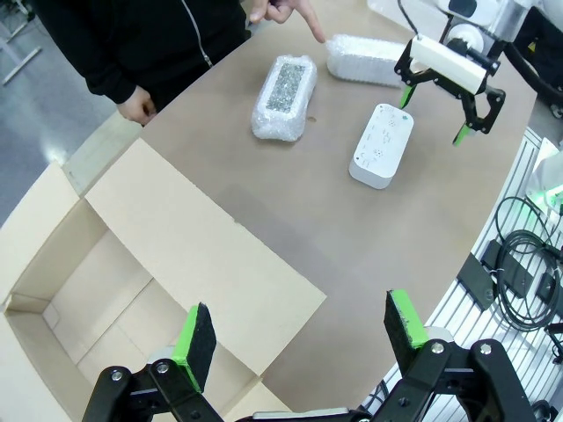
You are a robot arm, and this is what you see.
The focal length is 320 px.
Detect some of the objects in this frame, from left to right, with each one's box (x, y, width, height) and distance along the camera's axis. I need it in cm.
open cardboard box: [0, 140, 325, 280], 46.9 cm
bubble wrapped package: [252, 55, 65, 87], 49.2 cm
bubble wrapped package: [327, 34, 79, 53], 50.6 cm
white rectangular device: [349, 104, 64, 85], 46.8 cm
coiled black cable: [495, 229, 65, 103], 59.2 cm

